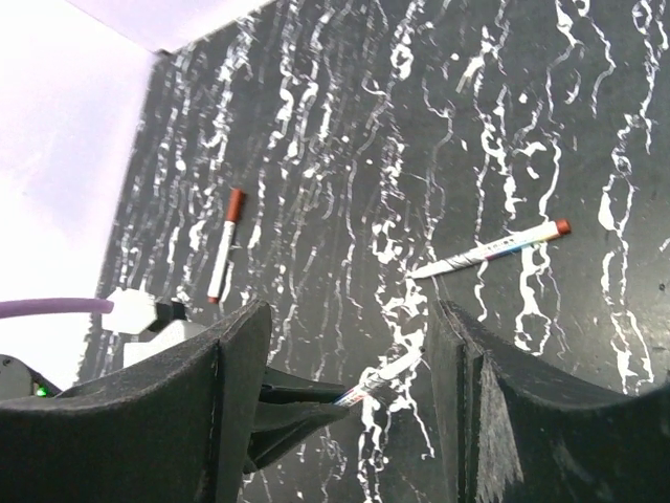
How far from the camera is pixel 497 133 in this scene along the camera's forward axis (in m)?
0.366

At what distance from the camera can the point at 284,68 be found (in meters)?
0.592

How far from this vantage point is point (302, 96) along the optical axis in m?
0.552

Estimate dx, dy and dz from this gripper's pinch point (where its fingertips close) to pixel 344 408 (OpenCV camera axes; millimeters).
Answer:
(4, 101, 198)

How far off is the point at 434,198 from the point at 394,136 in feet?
0.285

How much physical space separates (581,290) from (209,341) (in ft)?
0.891

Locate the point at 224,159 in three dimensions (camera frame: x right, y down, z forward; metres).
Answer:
(-0.147, -0.123, 0.625)

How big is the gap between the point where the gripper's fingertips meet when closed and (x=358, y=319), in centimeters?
26.5

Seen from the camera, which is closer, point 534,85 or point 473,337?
point 473,337

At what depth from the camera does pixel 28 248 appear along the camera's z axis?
2.422ft

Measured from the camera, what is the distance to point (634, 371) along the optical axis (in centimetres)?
26.2

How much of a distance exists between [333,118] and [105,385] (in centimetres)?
45.6

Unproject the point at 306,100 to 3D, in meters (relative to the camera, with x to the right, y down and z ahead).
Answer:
(-0.033, -0.179, 0.544)

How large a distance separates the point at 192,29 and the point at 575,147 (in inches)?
26.99

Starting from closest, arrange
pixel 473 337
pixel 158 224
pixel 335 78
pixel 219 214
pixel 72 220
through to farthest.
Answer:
pixel 473 337 → pixel 335 78 → pixel 219 214 → pixel 158 224 → pixel 72 220

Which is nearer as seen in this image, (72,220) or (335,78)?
(335,78)

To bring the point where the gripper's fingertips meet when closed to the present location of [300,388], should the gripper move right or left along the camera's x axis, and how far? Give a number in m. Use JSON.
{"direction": "left", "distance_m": 0.028}

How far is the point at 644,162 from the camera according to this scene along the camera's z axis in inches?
11.32

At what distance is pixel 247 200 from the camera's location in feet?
1.862

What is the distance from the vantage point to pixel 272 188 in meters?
0.541

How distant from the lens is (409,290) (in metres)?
0.383

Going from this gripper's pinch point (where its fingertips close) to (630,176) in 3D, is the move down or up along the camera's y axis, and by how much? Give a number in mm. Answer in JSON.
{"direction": "up", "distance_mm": 70}

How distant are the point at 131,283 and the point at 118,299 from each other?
1.694ft

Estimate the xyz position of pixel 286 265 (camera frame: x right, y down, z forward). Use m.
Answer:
(-0.051, 0.015, 0.492)

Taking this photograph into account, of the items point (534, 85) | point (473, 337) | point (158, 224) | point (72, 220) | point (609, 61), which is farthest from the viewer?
point (72, 220)

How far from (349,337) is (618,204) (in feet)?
0.794

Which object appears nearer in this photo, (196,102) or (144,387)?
(144,387)
